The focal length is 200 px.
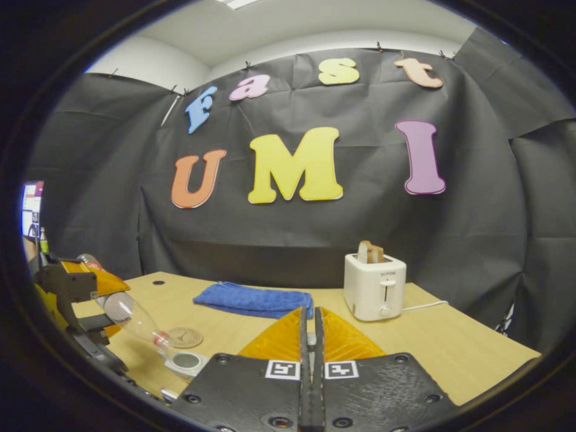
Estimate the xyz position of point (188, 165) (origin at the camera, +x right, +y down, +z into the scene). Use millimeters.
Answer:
(-517, -291, 880)

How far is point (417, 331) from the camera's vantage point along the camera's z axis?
0.283 meters

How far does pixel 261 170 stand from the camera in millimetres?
745

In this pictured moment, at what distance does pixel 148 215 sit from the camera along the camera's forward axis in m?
0.888

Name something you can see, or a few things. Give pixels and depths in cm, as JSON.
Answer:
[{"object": "folded blue towel", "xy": [254, 300], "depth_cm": 51.6}]

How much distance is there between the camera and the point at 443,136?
1.565 ft

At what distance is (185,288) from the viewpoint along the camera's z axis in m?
0.634

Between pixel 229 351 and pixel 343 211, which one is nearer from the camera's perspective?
pixel 229 351

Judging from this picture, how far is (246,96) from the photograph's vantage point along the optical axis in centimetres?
86.3

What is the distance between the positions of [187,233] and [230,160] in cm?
40.9

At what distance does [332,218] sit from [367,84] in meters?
0.723

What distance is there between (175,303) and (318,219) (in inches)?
22.58

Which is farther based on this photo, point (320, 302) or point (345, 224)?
point (345, 224)

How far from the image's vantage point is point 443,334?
0.235 metres

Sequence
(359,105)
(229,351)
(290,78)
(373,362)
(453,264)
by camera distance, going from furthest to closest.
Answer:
(290,78)
(359,105)
(453,264)
(229,351)
(373,362)

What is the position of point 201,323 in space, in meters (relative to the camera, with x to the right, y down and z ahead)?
(-0.231, 0.302, 0.394)

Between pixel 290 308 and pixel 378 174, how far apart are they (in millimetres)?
535

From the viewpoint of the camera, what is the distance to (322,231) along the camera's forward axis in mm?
638
